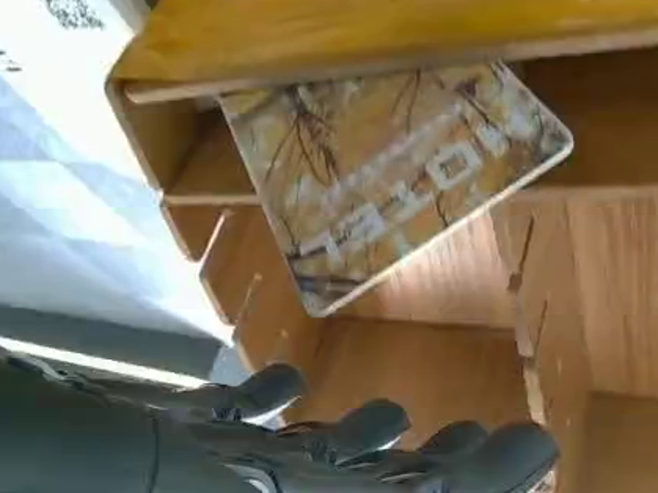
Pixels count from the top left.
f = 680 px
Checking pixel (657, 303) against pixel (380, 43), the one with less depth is pixel (380, 43).
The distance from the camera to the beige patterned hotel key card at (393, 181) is 4.9 inches.
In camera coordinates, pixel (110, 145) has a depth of 11.8 inches.
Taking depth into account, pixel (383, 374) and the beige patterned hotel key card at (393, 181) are 5.7 inches apart.
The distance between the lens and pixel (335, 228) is 4.9 inches.
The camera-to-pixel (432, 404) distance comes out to 9.5 inches.
